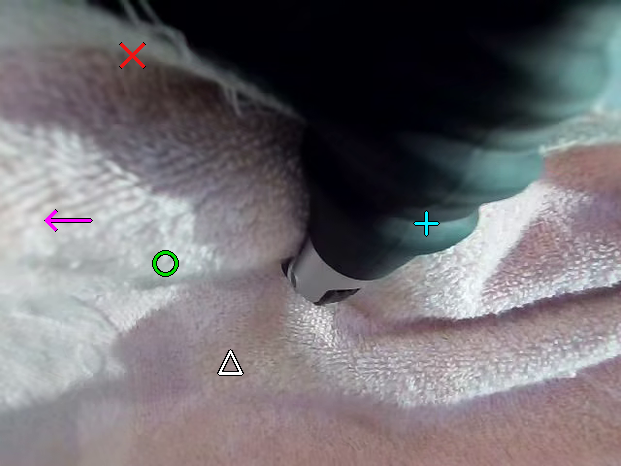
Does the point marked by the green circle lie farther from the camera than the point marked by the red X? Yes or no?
Yes
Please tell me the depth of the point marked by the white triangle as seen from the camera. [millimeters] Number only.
115
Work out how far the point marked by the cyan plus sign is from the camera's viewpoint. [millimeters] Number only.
69
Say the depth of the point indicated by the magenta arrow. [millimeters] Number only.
77
